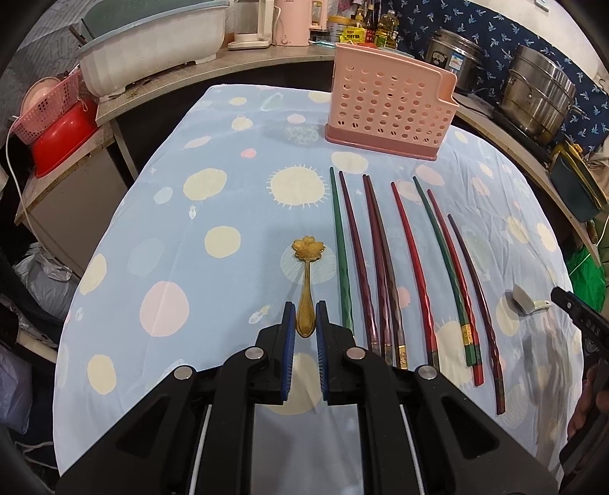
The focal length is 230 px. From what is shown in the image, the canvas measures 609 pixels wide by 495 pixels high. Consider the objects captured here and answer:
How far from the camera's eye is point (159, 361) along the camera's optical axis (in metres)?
0.136

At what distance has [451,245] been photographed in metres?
0.222

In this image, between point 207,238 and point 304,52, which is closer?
point 207,238

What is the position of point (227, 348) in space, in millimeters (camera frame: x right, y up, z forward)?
(-56, -74, 153)

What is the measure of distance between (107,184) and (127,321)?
48.5cm

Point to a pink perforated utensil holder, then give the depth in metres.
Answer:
(388, 110), 0.262 metres

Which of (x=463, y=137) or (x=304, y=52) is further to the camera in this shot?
(x=304, y=52)

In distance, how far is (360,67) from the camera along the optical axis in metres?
0.217

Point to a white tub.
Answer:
(152, 50)

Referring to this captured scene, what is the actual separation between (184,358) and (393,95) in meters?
0.357

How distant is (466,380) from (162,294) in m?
0.275

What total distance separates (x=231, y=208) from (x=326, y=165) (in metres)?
0.131

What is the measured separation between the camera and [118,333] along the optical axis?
0.458ft

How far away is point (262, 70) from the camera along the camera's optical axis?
47.1cm

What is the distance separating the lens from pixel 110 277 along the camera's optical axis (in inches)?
6.55

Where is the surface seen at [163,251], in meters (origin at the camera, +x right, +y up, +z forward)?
(-0.132, -0.004, 0.191)

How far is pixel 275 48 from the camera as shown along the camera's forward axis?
565 millimetres

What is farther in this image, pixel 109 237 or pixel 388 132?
pixel 388 132

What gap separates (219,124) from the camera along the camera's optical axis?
0.317 metres
